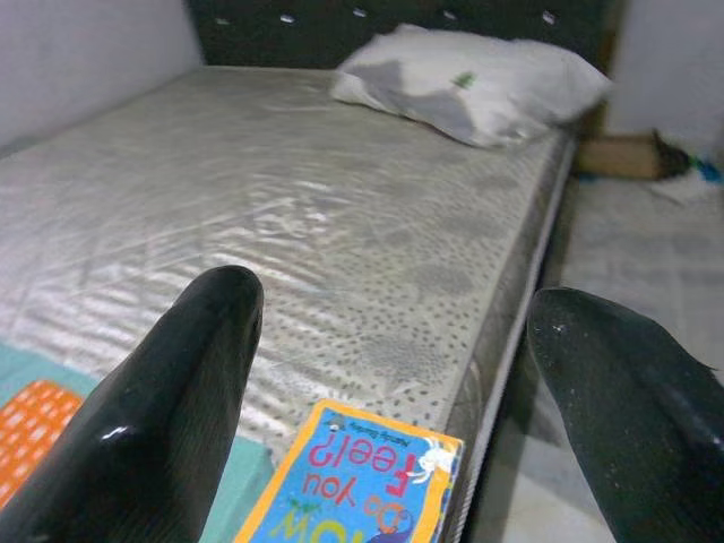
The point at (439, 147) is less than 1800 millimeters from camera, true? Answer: Yep.
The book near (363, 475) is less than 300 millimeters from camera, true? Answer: Nope.
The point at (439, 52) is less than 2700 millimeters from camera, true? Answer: Yep.
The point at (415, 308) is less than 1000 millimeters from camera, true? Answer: Yep.
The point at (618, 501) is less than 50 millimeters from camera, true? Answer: Nope.
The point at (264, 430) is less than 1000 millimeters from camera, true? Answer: Yep.
